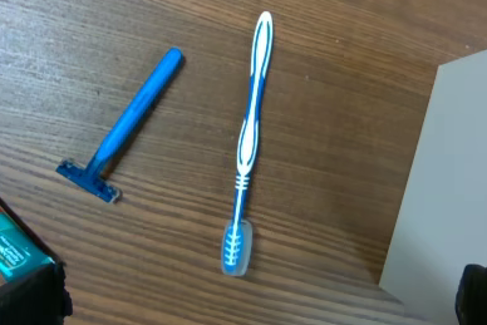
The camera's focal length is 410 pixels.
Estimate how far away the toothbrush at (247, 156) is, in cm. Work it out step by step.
Physical span ≈ 18.7 cm
Edge pixels: (233, 275), (266, 11)
Apparent span = √((266 - 233)² + (275 - 11)²) = 266 px
Depth = focal length × physical span / apparent span = 410 × 18.7 / 266 = 28.8 cm
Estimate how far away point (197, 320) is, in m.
0.287
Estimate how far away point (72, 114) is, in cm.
27.4
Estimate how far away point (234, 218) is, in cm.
27.7
